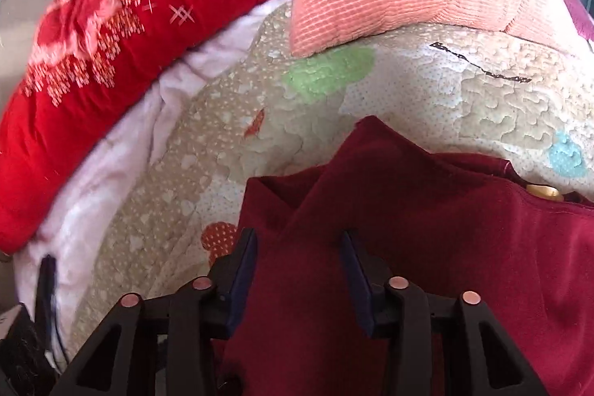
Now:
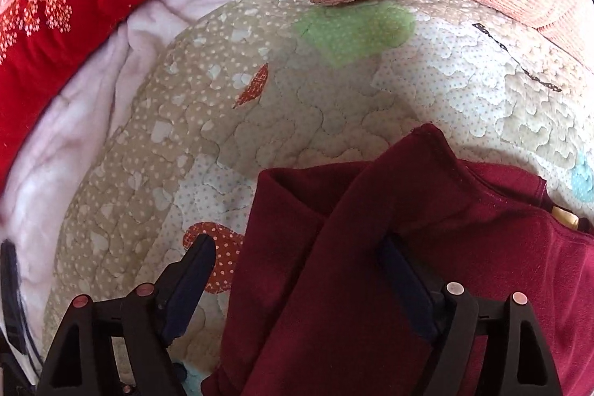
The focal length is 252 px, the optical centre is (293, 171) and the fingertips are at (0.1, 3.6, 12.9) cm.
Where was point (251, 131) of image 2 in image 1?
[251, 156]
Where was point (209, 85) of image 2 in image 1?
[223, 126]
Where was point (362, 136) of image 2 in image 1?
[331, 151]
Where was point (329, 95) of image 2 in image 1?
[306, 125]
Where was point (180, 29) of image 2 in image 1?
[201, 86]
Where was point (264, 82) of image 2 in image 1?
[261, 121]
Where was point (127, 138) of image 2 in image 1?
[163, 167]
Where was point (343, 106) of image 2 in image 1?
[317, 131]
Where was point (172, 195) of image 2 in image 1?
[194, 204]
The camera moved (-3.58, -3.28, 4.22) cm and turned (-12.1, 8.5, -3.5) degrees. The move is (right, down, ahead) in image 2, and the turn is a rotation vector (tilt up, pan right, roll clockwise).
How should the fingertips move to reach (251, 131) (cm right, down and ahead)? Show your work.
Same point in image 1: (251, 156)
Lens distortion: small
Without the rotation = (251, 156) rotated by (12.1, -8.5, 3.5) degrees = (212, 95)
Disparity in x = 212 - 251 = -39 px
Pixels from centre = 212 - 293 = -81 px
Depth = (focal length · move right - pixels from centre · move ahead) / disparity = (252 · (-3.58) - (-81) · 4.22) / (-39) = (-902.16 - (-341.82)) / (-39) = -560.34 / (-39) = 14.4 cm
Right of the camera = (x - centre x) · depth / focal length = (251 - 293) · 14.4 / 252 = -2.4 cm
Down from the camera = (y - centre y) · depth / focal length = (131 - 171) · 14.4 / 252 = -2.3 cm
Offset = (right, down, depth) - fingertips = (-2.4, -2.3, 14.4) - (0.1, 3.6, 12.9) = (-2.5, -5.9, 1.5) cm
Between the fingers? no
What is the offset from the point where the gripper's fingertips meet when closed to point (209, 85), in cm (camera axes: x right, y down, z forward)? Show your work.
Same point in image 1: (223, 126)
Lens distortion: too large to triangulate
Estimated depth ≈ 15.8 cm
Right of the camera ≈ -5.7 cm
Down from the camera ≈ -5.9 cm
Offset = (right, down, depth) - fingertips = (-5.7, -5.9, 15.8) - (0.1, 3.6, 12.9) = (-5.8, -9.5, 2.9) cm
Between the fingers? no
